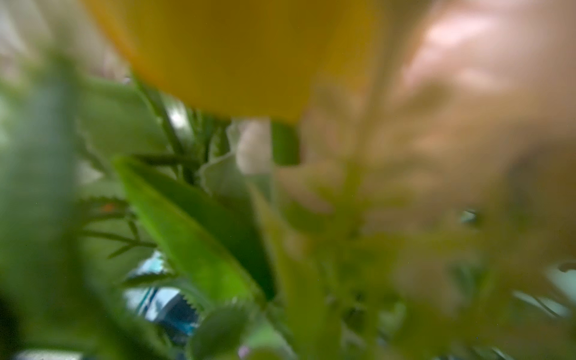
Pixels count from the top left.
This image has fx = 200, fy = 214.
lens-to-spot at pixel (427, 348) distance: 7.0 cm.
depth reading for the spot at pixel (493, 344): 7.4 cm.
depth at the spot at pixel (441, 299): 7.0 cm.
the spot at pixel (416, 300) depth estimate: 7.0 cm.
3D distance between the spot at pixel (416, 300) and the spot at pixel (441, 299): 0.9 cm.
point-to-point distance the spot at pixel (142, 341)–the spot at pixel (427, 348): 9.4 cm.
